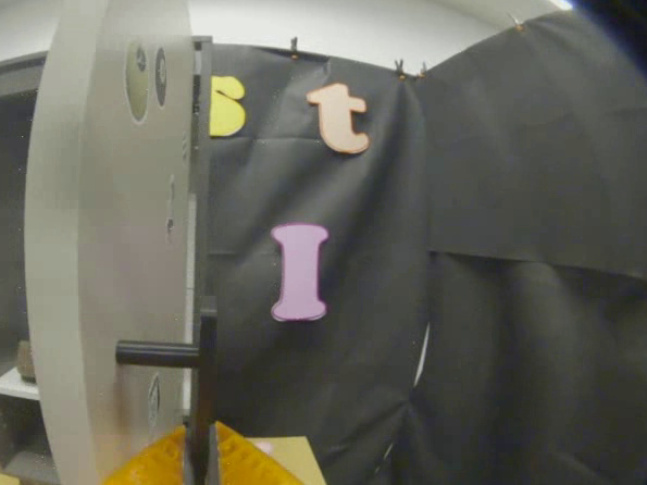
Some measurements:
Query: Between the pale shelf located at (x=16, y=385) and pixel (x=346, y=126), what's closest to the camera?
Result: Comparing the pale shelf located at (x=16, y=385) with pixel (x=346, y=126), the nearer to the camera is the pale shelf located at (x=16, y=385).
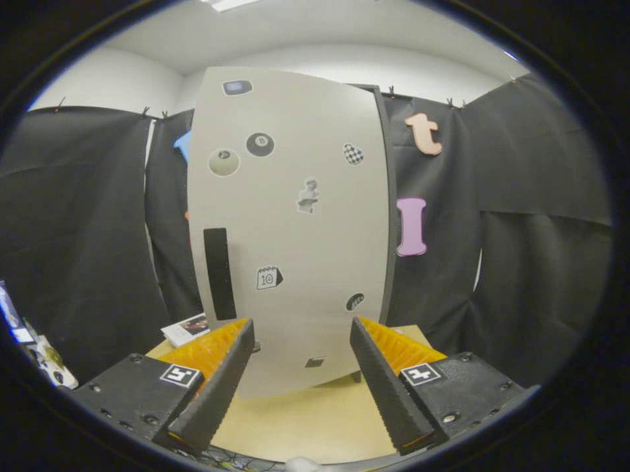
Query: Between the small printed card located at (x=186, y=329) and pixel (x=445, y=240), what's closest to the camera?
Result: Comparing the small printed card located at (x=186, y=329) with pixel (x=445, y=240), the nearer to the camera is the small printed card located at (x=186, y=329).
